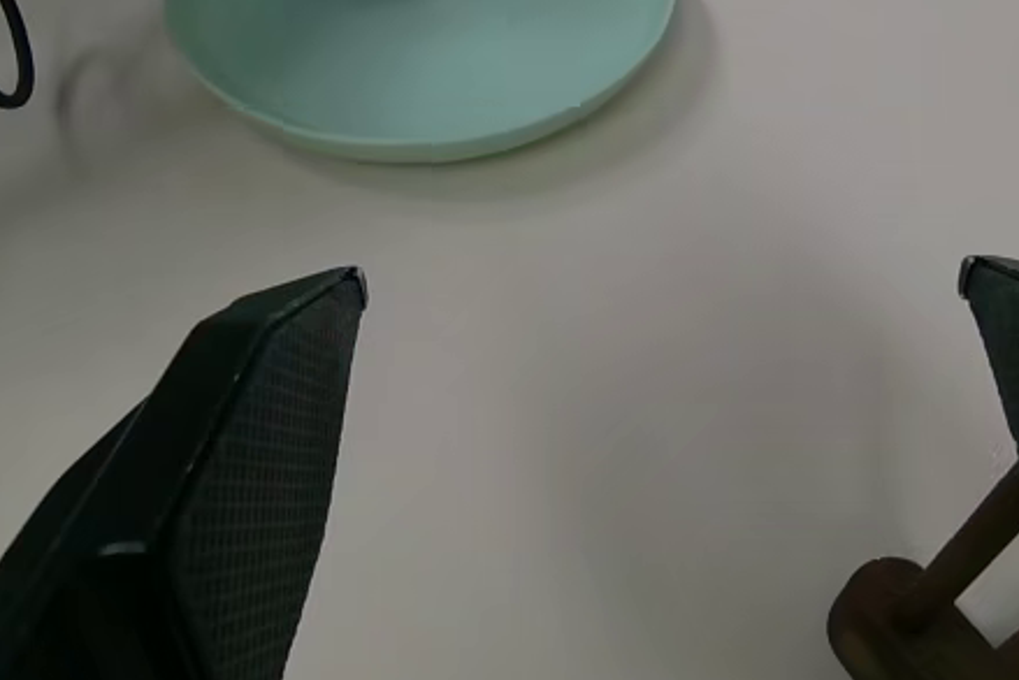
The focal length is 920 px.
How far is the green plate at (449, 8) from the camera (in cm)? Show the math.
Real size ≈ 18.9 cm
Edges: (165, 8), (671, 8)
Size in the image = 671 − 165 = 506 px
Depth = focal length × real size ÷ size in the image = 920 × 18.9 ÷ 506 = 34.4 cm
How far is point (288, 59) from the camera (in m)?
0.345
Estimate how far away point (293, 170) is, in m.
0.310
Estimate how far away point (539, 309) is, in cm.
27.5
